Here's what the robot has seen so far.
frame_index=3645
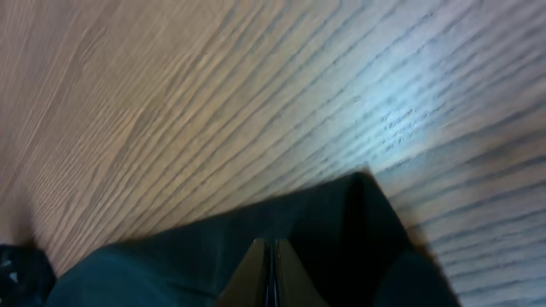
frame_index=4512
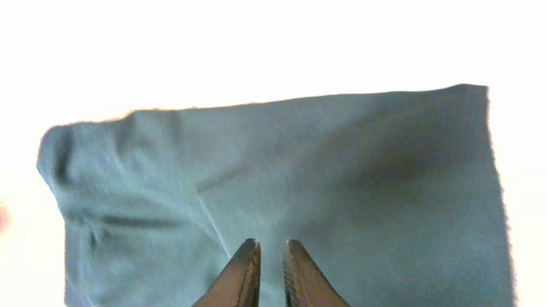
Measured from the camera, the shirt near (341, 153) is 16.3 cm away.
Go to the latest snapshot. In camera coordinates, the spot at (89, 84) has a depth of 25.4 cm.
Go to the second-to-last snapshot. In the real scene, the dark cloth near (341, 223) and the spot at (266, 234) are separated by 4.8 cm, point to point.
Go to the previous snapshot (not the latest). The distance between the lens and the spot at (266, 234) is 16.6 cm.
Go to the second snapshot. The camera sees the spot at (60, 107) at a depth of 27.3 cm.
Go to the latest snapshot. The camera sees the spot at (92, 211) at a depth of 23.6 cm.
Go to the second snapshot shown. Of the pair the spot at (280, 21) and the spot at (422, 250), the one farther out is the spot at (280, 21).
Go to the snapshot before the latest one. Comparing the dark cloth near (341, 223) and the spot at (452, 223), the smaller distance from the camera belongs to the spot at (452, 223).
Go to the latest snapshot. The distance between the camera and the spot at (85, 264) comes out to 24.2 cm.
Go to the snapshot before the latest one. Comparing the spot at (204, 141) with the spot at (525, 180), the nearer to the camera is the spot at (525, 180).
